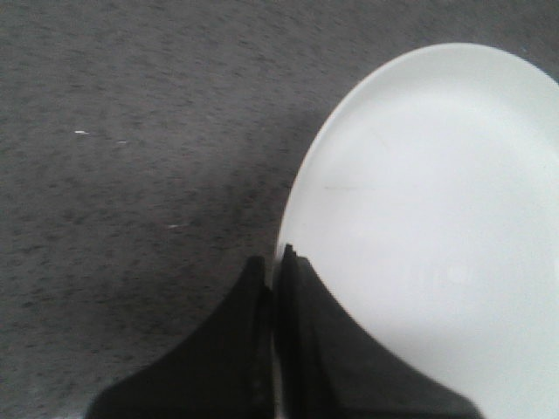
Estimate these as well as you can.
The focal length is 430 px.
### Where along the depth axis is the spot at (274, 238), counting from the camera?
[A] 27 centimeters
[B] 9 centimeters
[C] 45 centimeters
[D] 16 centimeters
[A]

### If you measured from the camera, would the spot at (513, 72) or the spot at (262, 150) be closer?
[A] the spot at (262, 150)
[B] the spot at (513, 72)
[B]

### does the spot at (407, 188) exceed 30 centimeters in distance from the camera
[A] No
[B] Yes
[A]

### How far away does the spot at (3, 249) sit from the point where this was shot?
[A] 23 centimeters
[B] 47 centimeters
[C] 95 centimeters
[A]

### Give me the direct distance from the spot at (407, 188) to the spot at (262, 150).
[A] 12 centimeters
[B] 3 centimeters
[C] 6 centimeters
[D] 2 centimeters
[A]

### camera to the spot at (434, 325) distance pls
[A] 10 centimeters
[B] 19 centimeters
[B]

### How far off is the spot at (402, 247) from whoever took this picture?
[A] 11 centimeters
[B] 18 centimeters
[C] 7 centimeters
[B]

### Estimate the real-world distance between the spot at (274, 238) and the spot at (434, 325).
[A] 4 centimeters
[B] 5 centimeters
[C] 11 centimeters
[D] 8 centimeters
[C]

